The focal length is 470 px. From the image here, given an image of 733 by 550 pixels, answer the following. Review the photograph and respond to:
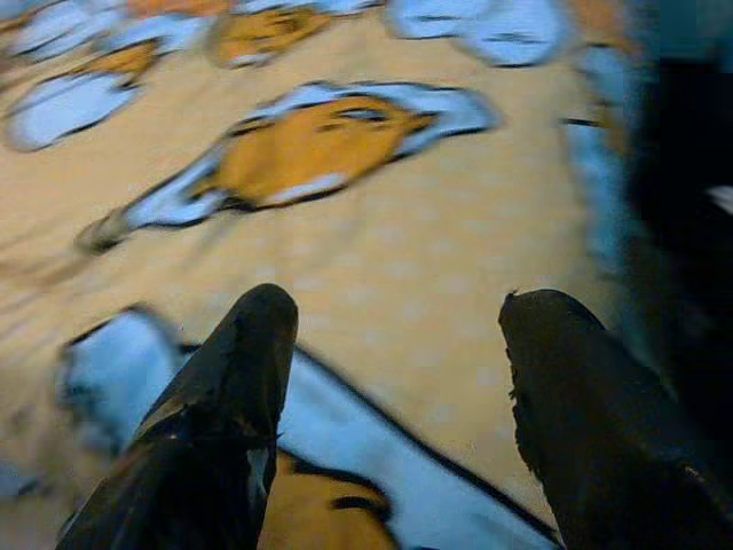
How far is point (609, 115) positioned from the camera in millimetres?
366

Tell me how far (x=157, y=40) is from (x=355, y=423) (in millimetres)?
491

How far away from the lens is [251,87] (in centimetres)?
41.3

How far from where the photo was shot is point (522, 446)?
0.300 ft

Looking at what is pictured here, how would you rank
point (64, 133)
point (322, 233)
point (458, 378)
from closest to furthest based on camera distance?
point (458, 378), point (322, 233), point (64, 133)

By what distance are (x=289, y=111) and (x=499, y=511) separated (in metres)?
0.308

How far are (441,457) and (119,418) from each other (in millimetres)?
177

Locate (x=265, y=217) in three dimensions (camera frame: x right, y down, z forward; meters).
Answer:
(-0.065, -0.035, 0.298)

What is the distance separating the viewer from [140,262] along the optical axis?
298 mm

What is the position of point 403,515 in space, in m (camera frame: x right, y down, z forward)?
(0.017, 0.114, 0.218)

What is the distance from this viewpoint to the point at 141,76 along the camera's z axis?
46.4cm

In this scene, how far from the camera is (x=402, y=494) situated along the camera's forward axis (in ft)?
0.720

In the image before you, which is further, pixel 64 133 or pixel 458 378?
pixel 64 133

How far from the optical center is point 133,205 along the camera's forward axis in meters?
0.335

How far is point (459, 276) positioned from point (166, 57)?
411mm

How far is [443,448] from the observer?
0.724 ft

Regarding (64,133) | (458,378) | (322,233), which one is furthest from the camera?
(64,133)

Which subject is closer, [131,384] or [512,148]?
[131,384]

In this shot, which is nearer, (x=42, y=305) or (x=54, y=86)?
(x=42, y=305)

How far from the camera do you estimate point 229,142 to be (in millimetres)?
358

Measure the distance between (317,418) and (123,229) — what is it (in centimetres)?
20.1

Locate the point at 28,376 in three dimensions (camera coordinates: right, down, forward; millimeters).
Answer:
(-204, 63, 279)

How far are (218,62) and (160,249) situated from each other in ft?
0.821
